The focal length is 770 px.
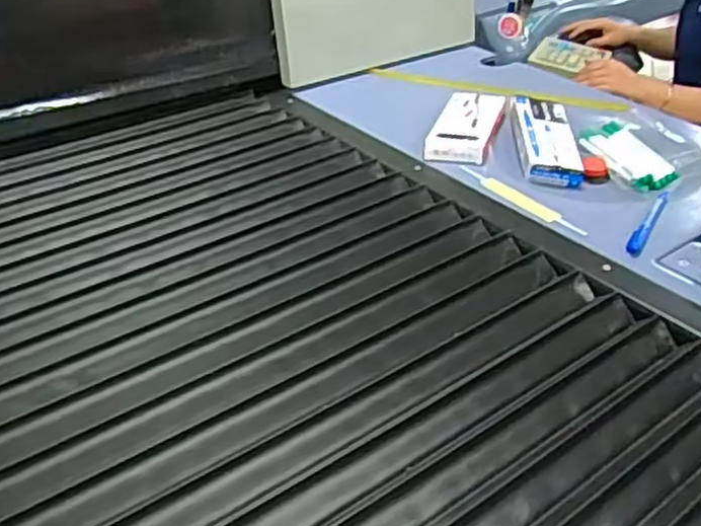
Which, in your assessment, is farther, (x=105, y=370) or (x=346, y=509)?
(x=105, y=370)

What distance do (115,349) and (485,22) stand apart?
4.780 feet

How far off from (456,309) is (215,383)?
21.8cm

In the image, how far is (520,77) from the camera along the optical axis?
1235 mm

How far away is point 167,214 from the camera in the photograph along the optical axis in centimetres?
88.5

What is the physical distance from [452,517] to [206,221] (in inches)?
18.58

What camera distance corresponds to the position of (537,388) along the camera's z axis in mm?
603

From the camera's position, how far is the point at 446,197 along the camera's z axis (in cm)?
84.9

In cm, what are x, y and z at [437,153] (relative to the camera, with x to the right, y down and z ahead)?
(10.4, -13.2, 92.4)

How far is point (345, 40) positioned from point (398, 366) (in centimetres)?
69.7

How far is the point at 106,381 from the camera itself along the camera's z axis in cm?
64.1

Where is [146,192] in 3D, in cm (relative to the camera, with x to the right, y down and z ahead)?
(-23.5, -8.2, 92.9)

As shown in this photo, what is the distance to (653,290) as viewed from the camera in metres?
0.687

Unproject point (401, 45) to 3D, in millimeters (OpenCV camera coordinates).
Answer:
(82, -345, 1220)

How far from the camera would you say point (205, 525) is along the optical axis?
515mm

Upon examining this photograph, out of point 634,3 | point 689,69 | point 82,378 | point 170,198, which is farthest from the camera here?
point 634,3

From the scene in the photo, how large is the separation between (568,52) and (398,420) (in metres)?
1.390

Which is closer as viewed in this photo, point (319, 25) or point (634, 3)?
point (319, 25)

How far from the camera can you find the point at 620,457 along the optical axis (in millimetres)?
541

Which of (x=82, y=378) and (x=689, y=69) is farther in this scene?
(x=689, y=69)

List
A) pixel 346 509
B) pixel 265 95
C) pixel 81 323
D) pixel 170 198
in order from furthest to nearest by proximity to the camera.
pixel 265 95, pixel 170 198, pixel 81 323, pixel 346 509

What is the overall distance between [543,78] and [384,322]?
704 millimetres

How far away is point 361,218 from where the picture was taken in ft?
2.686
